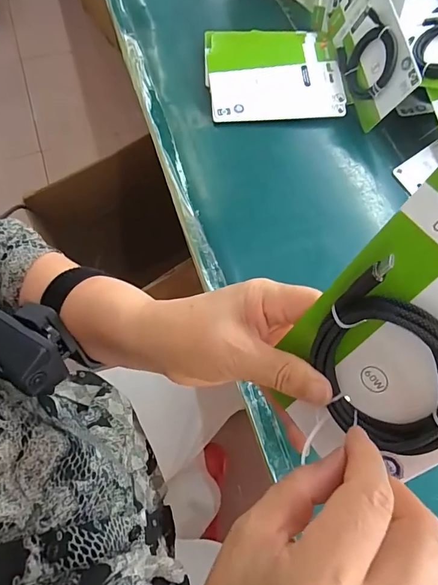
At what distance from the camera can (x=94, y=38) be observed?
6.113 feet

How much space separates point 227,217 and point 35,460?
325 millimetres

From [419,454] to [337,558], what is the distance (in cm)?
7.8

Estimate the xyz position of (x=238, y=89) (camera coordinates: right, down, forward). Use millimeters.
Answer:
(28, -275, 555)

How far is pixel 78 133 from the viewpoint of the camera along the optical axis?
5.595 feet

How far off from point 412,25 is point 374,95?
0.098 m

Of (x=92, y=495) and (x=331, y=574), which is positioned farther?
(x=92, y=495)

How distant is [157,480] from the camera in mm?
455

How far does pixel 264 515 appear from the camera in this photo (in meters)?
0.176

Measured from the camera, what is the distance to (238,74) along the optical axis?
563mm

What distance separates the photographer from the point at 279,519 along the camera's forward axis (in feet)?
0.565

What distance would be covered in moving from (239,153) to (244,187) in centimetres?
5.5

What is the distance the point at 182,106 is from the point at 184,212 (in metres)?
0.180

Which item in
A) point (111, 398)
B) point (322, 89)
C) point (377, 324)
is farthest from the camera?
point (322, 89)

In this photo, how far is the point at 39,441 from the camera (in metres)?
0.268

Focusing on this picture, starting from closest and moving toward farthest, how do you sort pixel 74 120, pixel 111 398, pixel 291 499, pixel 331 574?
pixel 331 574, pixel 291 499, pixel 111 398, pixel 74 120

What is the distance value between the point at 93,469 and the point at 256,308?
0.187m

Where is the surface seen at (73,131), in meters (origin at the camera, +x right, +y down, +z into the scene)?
(-0.579, -0.644, 1.696)

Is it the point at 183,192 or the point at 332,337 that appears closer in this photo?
the point at 332,337

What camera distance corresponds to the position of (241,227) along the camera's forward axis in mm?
485

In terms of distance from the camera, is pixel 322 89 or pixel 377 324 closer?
pixel 377 324

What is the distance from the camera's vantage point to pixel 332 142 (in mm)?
543

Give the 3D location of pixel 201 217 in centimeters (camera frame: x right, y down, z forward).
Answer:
(-2.0, -9.0, 49.7)
